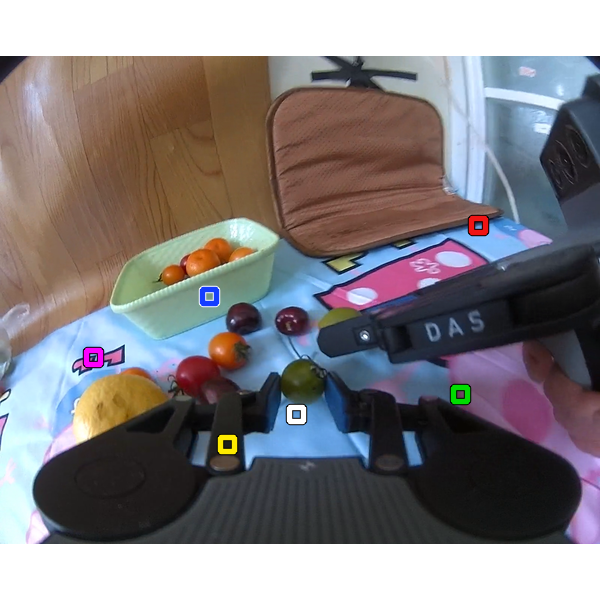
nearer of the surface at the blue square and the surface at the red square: surface at the blue square
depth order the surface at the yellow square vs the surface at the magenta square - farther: surface at the magenta square
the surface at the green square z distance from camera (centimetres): 15.2
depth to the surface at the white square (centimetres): 16.2
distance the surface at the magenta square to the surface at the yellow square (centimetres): 26.3
